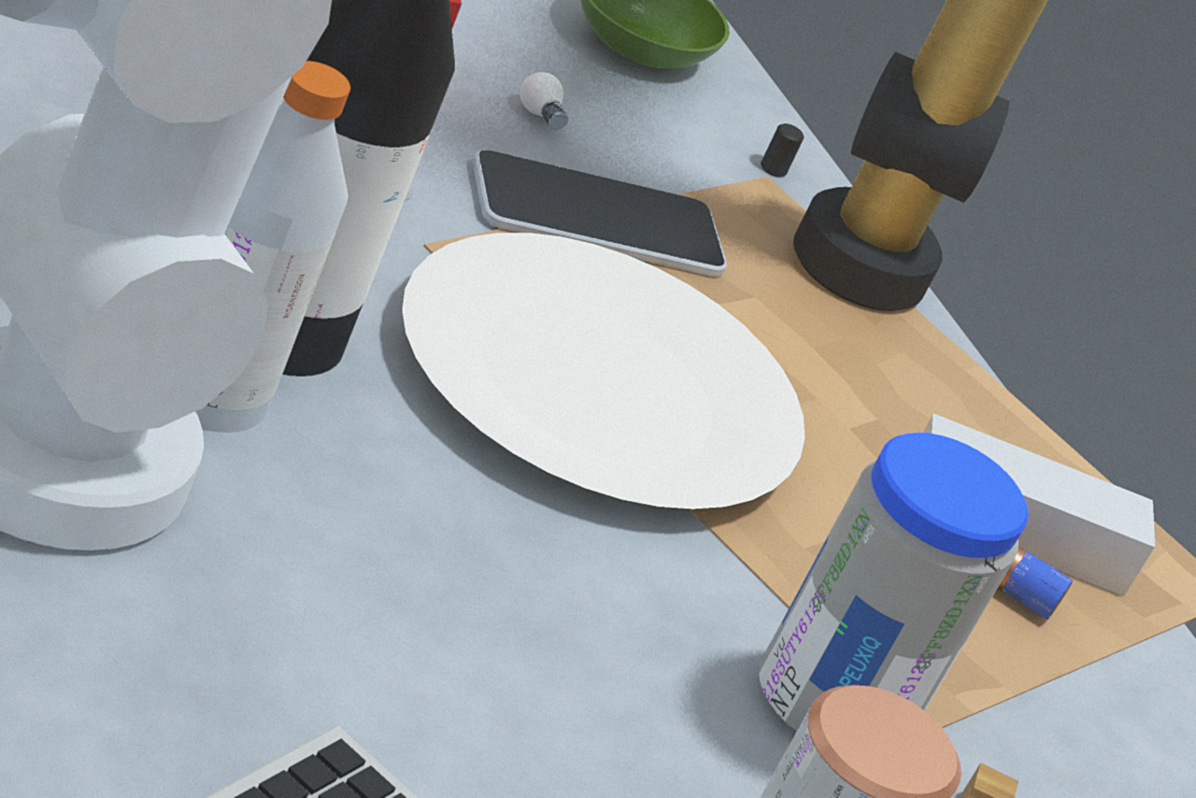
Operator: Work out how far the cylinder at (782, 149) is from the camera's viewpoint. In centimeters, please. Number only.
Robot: 186
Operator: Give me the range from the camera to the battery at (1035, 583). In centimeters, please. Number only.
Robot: 156
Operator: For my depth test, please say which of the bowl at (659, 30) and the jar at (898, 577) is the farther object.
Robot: bowl
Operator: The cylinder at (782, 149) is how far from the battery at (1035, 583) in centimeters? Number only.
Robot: 41
